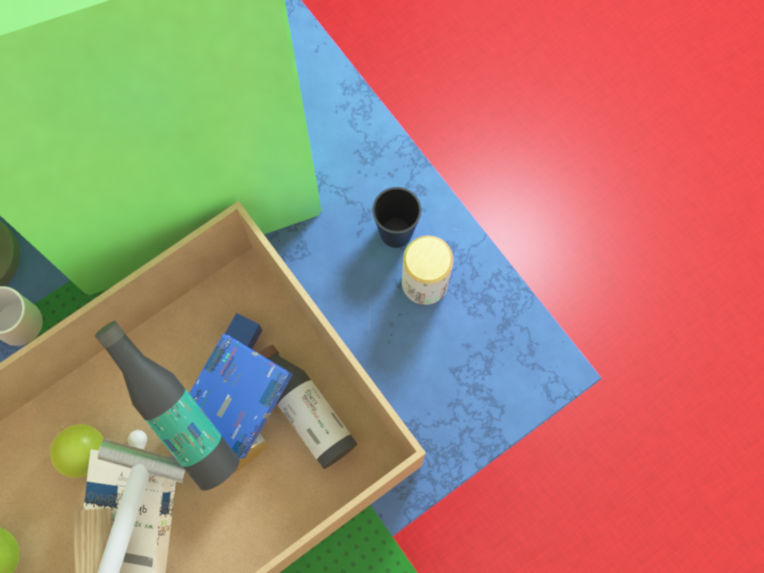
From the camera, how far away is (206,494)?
143.4 centimetres

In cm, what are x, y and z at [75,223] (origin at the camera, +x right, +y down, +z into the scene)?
(-36.3, -7.5, 125.7)

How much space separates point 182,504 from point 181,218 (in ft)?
1.272

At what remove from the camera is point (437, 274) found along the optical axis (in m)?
1.389

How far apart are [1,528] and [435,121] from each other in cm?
123.1

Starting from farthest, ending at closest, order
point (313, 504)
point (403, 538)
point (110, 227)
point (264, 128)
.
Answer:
point (403, 538) → point (313, 504) → point (110, 227) → point (264, 128)

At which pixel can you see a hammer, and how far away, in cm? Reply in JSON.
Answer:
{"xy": [132, 493], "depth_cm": 130.1}

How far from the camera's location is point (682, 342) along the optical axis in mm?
2102

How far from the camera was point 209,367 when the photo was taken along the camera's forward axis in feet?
4.494

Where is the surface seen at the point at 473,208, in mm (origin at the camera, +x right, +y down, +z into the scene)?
(188, -161, 2176)

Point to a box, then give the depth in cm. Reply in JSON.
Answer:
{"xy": [239, 392], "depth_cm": 136.0}

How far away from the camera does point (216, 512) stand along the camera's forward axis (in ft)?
4.684

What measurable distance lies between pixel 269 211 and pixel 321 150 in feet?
0.537

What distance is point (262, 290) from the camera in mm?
1507

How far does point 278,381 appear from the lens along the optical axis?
1.353 meters

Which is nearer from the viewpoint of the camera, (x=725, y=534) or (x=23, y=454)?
(x=23, y=454)

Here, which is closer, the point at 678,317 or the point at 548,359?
the point at 548,359

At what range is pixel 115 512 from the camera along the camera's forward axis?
135.4 cm

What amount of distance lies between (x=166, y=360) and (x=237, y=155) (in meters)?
0.375
